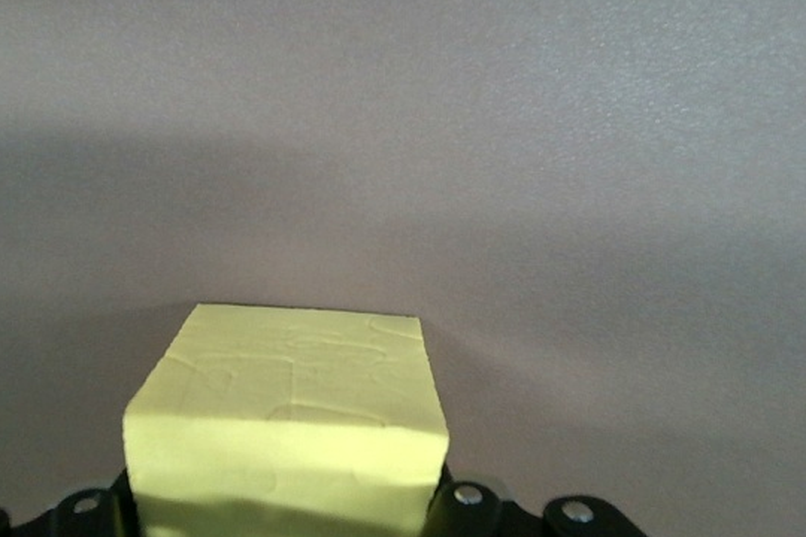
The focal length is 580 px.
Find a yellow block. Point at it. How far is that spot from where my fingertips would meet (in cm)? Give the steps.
Where the fingertips would meet: at (294, 436), depth ≈ 16.4 cm
Yellow block: at (287, 433), depth ≈ 10.9 cm
Ahead = object depth - fingertip depth = 10.9 - 16.4 = -5.5 cm
Right of the fingertips ≈ 0.2 cm
Down from the fingertips ≈ -2.0 cm
Distance = √(ahead² + right² + down²) = √((-5.5)² + 0.2² + (-2.0)²) = 5.9 cm
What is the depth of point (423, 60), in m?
0.153
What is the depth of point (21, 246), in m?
0.170
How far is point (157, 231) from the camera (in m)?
0.166
